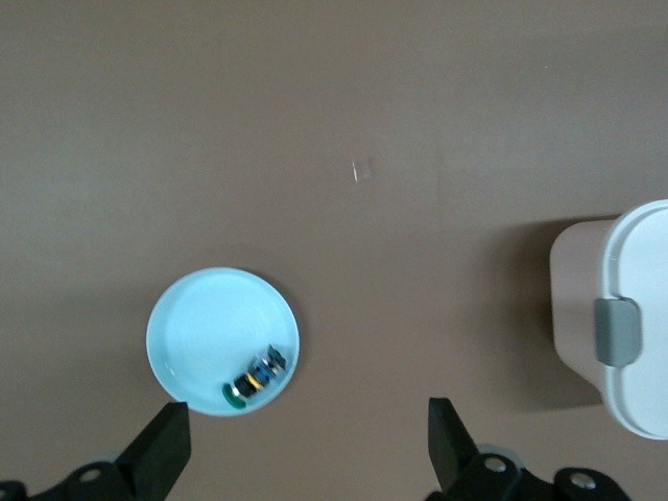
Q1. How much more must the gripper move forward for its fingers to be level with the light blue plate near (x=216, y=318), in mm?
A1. 342

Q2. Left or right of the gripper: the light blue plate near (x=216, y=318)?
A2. left

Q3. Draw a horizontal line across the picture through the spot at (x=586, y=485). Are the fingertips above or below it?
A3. above

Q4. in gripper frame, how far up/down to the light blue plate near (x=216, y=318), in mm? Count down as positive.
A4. 48

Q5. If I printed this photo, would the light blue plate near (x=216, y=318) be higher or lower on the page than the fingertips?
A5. higher

